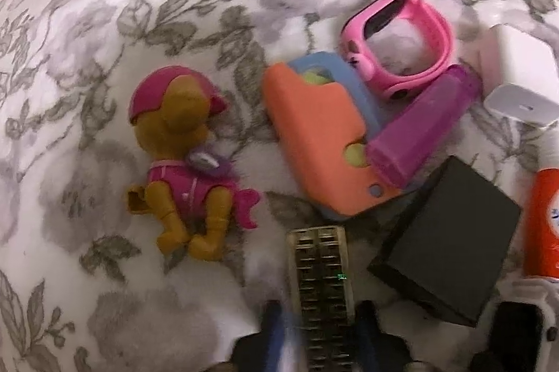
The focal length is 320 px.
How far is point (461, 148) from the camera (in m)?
0.136
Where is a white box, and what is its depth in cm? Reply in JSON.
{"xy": [523, 88], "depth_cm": 11.5}
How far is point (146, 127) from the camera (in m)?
0.105
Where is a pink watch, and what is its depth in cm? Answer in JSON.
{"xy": [397, 3], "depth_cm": 13.2}
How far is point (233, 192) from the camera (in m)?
0.116
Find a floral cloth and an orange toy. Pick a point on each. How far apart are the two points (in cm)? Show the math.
Floral cloth: at (44, 299), depth ~ 12.4 cm
Orange toy: at (321, 128), depth ~ 11.5 cm
Difference in the image plane ~ 16.5 cm
Depth difference = 12.4 - 11.5 = 0.9 cm
Straight-line distance = sqrt(difference in the image plane**2 + depth difference**2) = sqrt(16.5**2 + 0.9**2) = 16.5 cm
